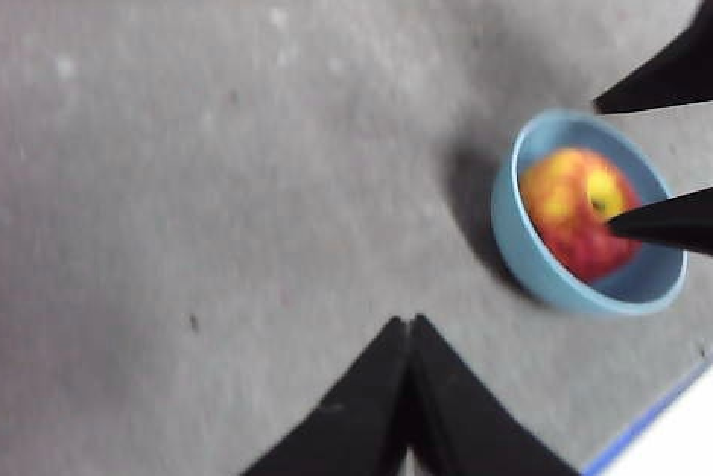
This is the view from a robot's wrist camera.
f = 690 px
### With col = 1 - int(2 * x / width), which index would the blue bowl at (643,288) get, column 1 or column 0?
Column 0.

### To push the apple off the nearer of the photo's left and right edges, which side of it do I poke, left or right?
Left.

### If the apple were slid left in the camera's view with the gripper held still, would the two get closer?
Yes.

